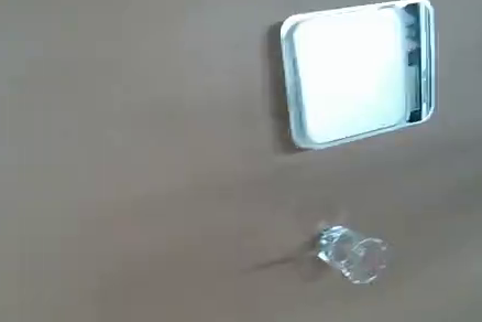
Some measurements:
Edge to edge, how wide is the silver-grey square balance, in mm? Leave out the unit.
144
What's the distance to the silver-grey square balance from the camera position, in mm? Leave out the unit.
485
